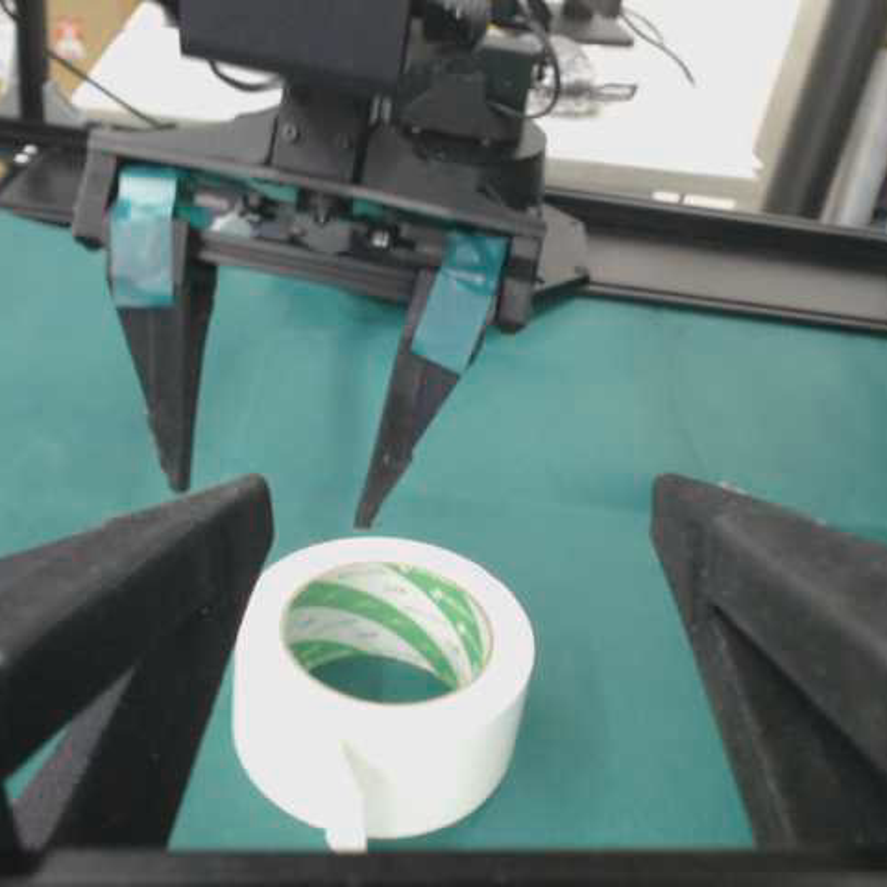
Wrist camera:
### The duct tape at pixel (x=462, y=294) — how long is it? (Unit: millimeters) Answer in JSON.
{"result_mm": 38}

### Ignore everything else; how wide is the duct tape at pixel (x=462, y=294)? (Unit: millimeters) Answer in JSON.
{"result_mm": 18}

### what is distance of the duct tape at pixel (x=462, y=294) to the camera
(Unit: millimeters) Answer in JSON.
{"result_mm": 338}

